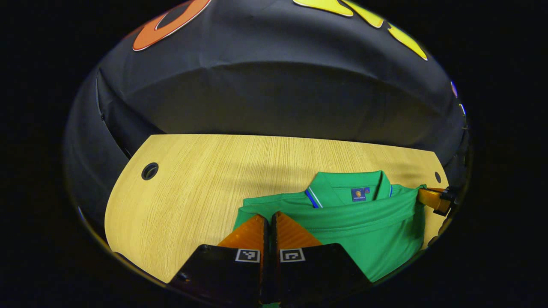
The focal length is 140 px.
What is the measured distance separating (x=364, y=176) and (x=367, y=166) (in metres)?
0.05

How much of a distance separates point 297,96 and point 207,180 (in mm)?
220

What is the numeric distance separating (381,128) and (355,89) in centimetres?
13.0

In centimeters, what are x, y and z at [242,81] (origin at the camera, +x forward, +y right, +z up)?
(19.1, -5.0, 14.5)

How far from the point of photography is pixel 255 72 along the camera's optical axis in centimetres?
17.7

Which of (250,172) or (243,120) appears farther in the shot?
(243,120)

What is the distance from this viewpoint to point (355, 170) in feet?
0.73

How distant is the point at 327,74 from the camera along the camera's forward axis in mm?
166

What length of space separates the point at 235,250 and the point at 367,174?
23.1 cm

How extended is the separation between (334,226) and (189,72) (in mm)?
363

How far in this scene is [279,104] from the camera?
0.739ft

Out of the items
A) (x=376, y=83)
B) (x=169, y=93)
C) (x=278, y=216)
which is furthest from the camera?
(x=169, y=93)

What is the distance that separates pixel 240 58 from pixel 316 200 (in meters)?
0.27

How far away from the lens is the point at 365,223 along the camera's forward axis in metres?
0.14

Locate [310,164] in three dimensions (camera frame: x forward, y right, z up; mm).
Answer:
(233, 66, -14)

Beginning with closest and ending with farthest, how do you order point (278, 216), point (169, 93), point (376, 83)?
point (278, 216), point (376, 83), point (169, 93)

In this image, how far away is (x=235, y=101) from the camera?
225 mm

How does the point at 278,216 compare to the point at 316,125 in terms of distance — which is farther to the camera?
the point at 316,125

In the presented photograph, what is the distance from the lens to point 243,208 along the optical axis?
16.7cm

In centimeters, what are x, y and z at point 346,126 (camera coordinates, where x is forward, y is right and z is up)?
(24.6, 15.2, 7.2)

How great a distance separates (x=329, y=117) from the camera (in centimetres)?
23.4

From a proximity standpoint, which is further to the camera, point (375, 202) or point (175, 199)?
point (175, 199)

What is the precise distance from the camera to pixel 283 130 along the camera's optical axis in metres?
0.27
